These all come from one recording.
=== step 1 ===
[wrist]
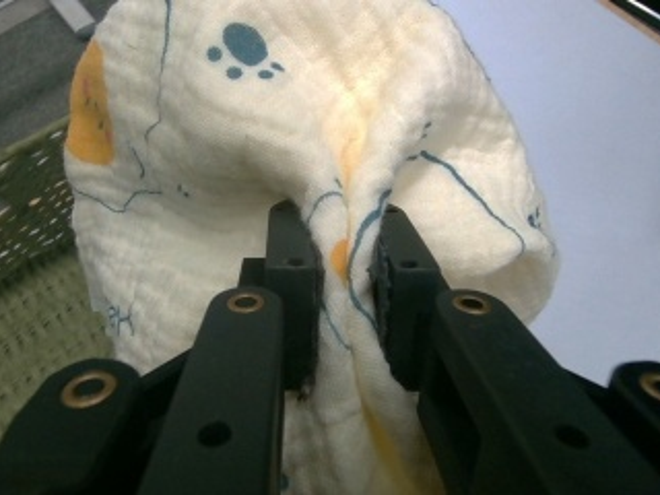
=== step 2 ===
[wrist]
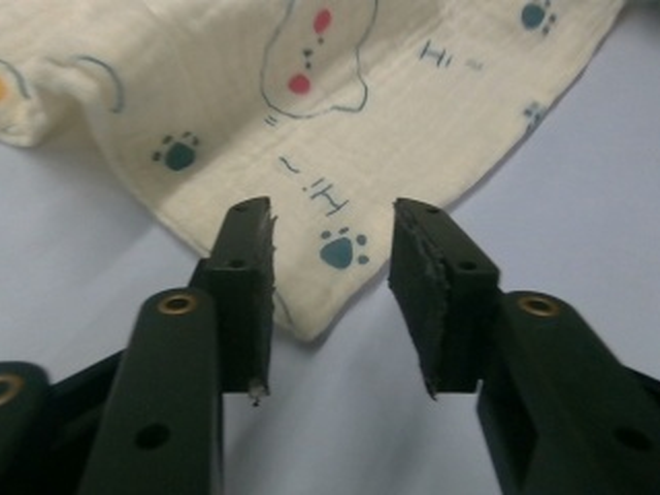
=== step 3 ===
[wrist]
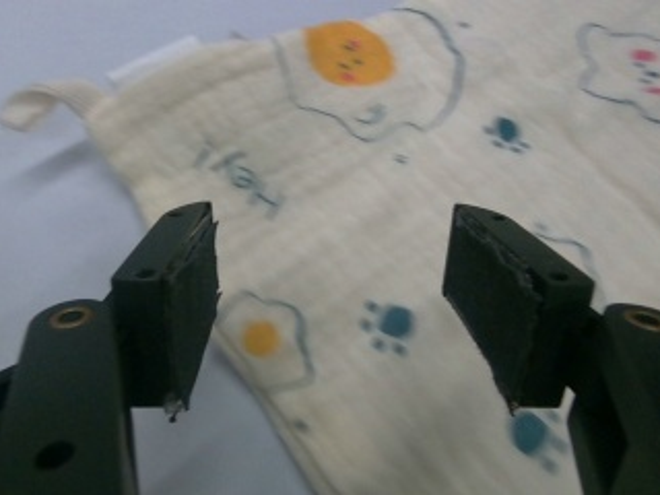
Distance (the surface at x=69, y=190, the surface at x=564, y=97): 18.3 centimetres
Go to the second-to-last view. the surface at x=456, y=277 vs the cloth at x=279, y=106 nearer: the surface at x=456, y=277
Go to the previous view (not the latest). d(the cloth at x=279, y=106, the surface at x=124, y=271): 7.9 centimetres
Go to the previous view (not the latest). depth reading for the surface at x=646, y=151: 17.7 centimetres
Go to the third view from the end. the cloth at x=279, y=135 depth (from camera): 9.6 centimetres
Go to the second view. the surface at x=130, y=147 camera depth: 13.3 centimetres
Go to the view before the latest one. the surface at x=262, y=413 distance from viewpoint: 11.2 centimetres
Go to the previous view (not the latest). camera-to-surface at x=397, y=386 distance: 12.0 centimetres
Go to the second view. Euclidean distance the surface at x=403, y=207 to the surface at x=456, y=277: 3.1 centimetres
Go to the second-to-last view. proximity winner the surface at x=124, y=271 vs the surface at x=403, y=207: the surface at x=403, y=207
